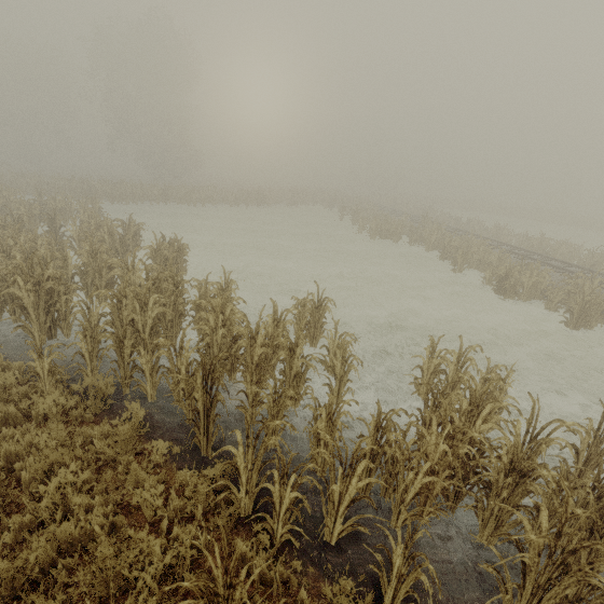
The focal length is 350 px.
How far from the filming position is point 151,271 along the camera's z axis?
38.6 ft

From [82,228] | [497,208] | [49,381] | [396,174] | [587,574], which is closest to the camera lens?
[587,574]

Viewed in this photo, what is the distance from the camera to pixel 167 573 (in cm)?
383

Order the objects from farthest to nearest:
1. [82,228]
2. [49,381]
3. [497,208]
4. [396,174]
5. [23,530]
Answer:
[396,174] > [497,208] > [82,228] > [49,381] > [23,530]

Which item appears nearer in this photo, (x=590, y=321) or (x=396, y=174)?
(x=590, y=321)

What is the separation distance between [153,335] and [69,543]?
428 cm

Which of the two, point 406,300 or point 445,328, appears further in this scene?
point 406,300

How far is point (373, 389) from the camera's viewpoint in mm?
7854

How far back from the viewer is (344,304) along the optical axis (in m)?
13.0

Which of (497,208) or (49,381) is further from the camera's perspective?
(497,208)

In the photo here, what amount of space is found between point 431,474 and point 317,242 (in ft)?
65.5

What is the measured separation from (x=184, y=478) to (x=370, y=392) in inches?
172

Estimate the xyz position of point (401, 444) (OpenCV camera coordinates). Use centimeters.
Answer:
(127, 182, 446)

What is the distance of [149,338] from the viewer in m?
7.29

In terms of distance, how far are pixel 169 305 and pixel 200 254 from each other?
10.0 meters

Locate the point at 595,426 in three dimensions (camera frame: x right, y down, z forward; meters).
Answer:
(6.23, 2.64, 7.58)

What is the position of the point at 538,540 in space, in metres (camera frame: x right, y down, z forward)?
(2.06, 2.08, 3.09)

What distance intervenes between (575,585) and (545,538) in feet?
1.75

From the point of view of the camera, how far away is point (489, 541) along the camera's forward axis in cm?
464
